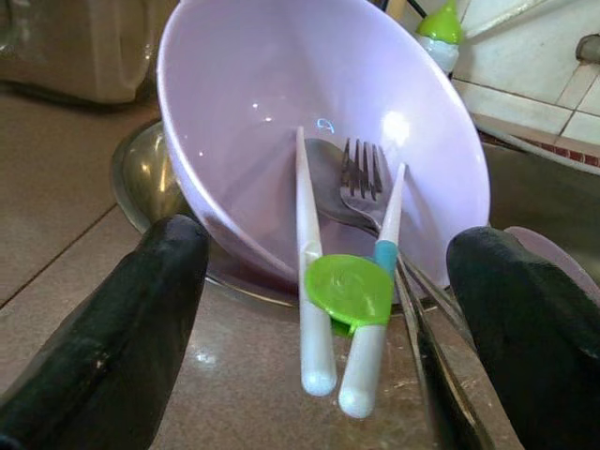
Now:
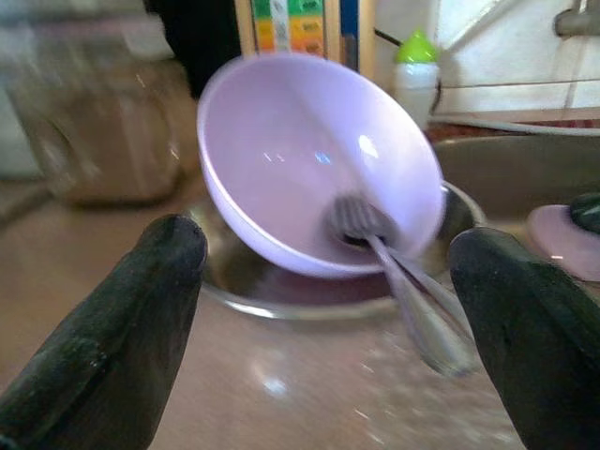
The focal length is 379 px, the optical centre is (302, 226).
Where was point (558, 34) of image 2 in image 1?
[578, 57]
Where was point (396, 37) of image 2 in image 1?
[422, 6]
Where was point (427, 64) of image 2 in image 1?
[451, 46]
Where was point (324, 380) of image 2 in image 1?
[271, 373]
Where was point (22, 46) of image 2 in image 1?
out of view
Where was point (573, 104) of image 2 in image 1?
[567, 133]
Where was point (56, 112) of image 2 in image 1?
out of view
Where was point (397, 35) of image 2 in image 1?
[424, 4]
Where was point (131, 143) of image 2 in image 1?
[95, 28]
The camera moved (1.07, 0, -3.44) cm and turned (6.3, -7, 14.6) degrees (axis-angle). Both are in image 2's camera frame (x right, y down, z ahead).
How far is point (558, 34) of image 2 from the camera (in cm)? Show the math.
Match in image 1: (578, 57)
Lens distortion: small
Corrected for the turn = (578, 57) rotated by (-6.3, 7, -14.6) degrees = (587, 20)
Parallax in x = 587 - 558 = 29 px
Pixels from centre = 587 - 302 = 285 px
Depth = (focal length * move right - pixels from centre * move ahead) / parallax = (379 * 1.07 - 285 * (-3.44)) / 29 = (405.53 - (-980.4)) / 29 = 1385.93 / 29 = 47.8 cm
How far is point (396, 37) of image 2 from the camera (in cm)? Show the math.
Match in image 1: (422, 6)
Lens distortion: small
Corrected for the turn = (422, 6) rotated by (-6.3, 7, -14.6) degrees = (412, 24)
Parallax in x = 412 - 396 = 16 px
Pixels from centre = 412 - 302 = 110 px
Depth = (focal length * move right - pixels from centre * move ahead) / parallax = (379 * 1.07 - 110 * (-3.44)) / 16 = (405.53 - (-378.4)) / 16 = 783.93 / 16 = 49.0 cm
